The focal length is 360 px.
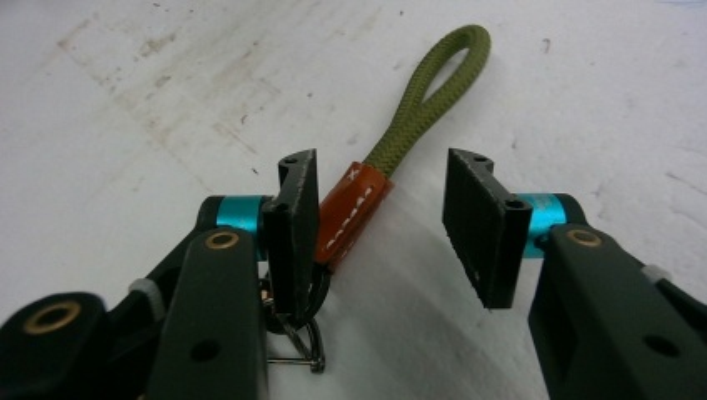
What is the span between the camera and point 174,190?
0.482 ft

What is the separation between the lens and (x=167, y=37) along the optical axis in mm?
195

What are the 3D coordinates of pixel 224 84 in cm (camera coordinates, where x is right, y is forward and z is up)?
(-6.0, 16.8, 5.4)

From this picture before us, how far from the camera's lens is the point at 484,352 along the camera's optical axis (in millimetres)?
97

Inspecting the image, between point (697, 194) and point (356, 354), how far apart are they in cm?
10.6

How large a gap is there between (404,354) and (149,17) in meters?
0.226

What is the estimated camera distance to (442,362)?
0.098 metres

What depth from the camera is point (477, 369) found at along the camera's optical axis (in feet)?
0.313

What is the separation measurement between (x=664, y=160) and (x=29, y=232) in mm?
240

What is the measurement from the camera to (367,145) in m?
0.134

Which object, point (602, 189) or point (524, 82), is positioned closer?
point (602, 189)

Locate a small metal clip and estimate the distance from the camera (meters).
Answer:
(297, 345), 0.108 meters

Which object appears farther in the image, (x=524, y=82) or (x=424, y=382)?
(x=524, y=82)

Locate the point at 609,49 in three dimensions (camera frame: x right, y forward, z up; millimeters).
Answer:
(91, 127, 53)

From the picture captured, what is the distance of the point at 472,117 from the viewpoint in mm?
129

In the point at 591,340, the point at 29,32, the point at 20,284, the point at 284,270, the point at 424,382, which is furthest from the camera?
the point at 29,32

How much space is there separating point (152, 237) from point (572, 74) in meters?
0.166

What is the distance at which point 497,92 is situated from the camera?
13.0 cm
